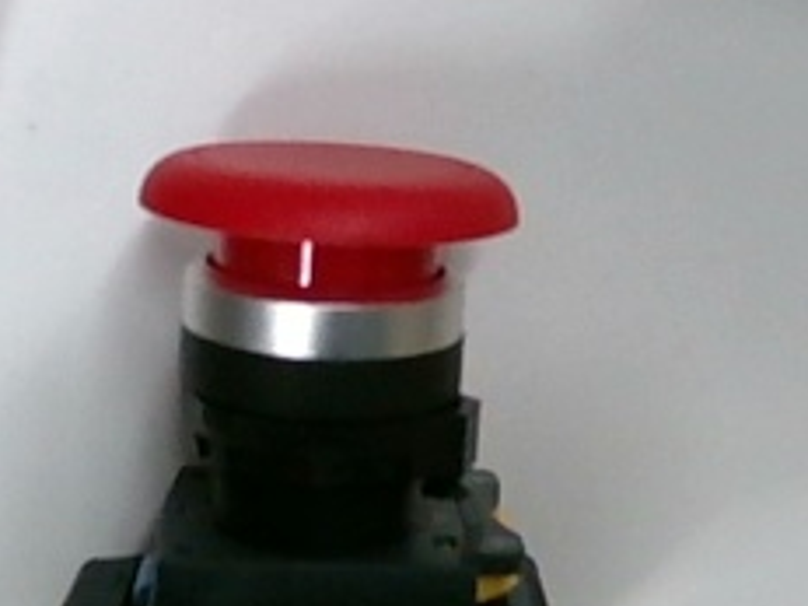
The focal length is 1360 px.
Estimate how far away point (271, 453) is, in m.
0.13
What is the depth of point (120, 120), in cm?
15.8
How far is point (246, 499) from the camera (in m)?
0.13
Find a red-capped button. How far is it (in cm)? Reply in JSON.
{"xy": [323, 218], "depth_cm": 12.9}
